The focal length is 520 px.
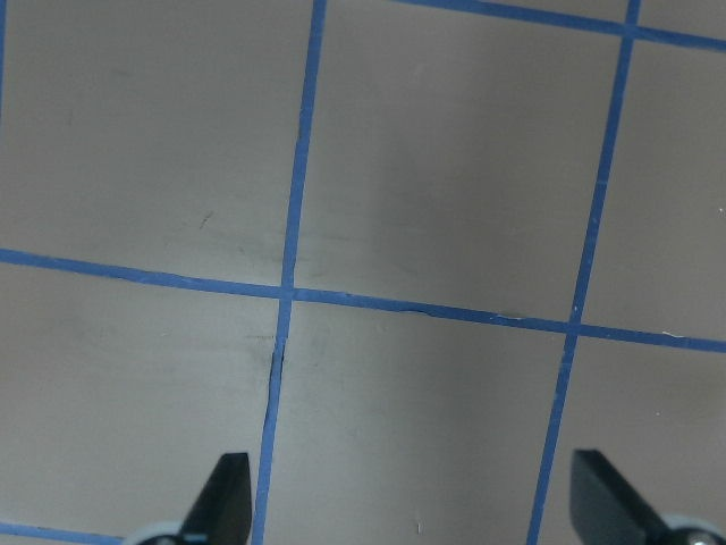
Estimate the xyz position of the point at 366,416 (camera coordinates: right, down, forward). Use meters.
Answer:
(-0.001, 0.124, 0.448)

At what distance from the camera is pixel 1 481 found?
0.445m

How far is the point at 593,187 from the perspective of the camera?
429 mm

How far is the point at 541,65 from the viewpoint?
41.5 cm

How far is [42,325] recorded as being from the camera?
42.9 centimetres

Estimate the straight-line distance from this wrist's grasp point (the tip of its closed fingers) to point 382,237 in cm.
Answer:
28.2

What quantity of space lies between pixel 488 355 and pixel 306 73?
0.274 meters

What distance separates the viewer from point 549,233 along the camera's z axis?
1.420ft

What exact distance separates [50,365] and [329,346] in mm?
231

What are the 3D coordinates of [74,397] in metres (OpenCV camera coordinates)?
(-0.246, 0.106, 0.438)

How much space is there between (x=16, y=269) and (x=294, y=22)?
29.7 cm

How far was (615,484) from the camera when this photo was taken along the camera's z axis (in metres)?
0.124

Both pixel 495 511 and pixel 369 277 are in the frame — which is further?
pixel 495 511

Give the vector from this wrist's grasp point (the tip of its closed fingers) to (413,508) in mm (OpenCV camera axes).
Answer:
(28, 149, 300)

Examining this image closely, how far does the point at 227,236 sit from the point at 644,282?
13.73 inches

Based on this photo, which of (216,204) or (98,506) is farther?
(98,506)

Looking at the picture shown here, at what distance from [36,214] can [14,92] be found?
0.094 m

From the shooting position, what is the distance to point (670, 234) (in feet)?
1.430

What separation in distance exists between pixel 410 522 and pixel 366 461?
69mm

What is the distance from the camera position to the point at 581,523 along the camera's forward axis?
0.138 metres

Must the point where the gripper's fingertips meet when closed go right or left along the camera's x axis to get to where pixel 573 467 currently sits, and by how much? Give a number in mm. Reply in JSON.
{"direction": "right", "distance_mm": 44}

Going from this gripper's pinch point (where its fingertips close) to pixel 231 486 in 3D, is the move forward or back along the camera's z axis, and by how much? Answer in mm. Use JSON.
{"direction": "back", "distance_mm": 33}

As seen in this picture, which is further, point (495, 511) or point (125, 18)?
point (495, 511)

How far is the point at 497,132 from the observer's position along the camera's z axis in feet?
1.380

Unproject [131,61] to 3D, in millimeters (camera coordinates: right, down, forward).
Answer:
(-183, -162, 405)
